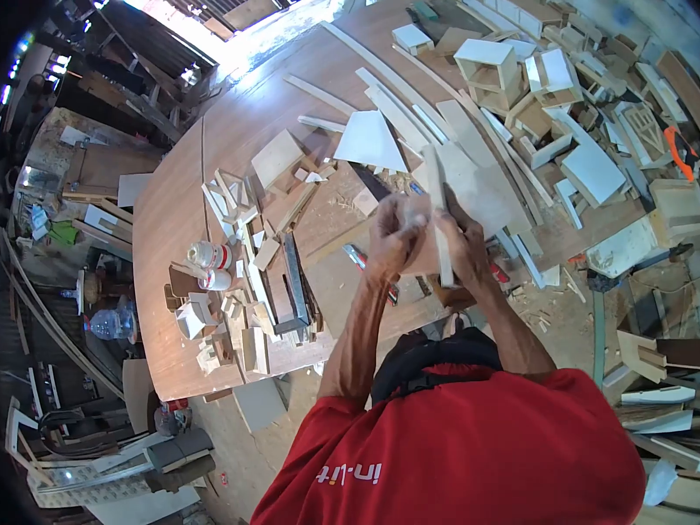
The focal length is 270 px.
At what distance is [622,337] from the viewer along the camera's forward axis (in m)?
0.83

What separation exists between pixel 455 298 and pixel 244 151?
82.6 centimetres

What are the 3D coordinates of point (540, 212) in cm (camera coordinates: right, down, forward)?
(41.0, -11.3, 47.2)

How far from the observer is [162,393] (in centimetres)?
95.7

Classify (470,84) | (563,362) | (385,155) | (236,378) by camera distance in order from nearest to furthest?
(470,84) → (385,155) → (236,378) → (563,362)

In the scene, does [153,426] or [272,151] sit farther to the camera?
[153,426]

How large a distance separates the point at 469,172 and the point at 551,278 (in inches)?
35.32

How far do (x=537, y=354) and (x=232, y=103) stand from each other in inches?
52.63

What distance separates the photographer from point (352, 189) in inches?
26.09

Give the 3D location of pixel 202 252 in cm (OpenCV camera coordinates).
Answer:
(-43.4, -3.2, 70.5)

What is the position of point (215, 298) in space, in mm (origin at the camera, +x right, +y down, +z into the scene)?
(-454, 117, 818)

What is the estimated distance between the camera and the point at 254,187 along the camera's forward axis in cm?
79.9

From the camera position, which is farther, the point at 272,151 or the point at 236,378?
the point at 236,378

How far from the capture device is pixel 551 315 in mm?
1053

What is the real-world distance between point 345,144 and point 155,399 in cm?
258.1

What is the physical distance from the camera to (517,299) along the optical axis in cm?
110.0

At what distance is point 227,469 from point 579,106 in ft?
10.05

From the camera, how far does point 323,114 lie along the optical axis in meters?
0.73

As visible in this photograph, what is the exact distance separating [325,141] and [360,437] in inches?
28.36

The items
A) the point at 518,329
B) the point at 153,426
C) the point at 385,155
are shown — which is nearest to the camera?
the point at 518,329

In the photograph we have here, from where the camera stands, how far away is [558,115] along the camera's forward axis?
412 millimetres

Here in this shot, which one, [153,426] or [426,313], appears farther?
[153,426]

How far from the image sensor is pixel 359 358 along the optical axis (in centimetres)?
37.1
